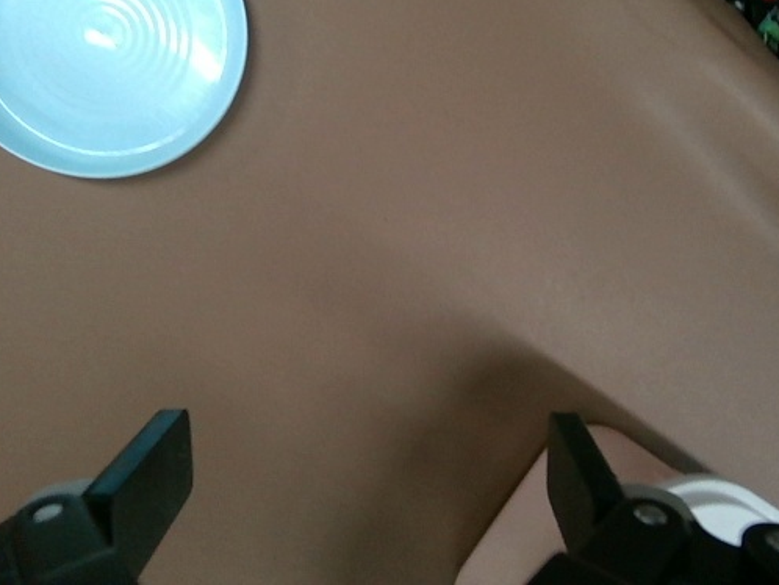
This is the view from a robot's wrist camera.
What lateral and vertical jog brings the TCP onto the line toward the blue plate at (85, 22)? left by 7.7 in, up by 6.5 in
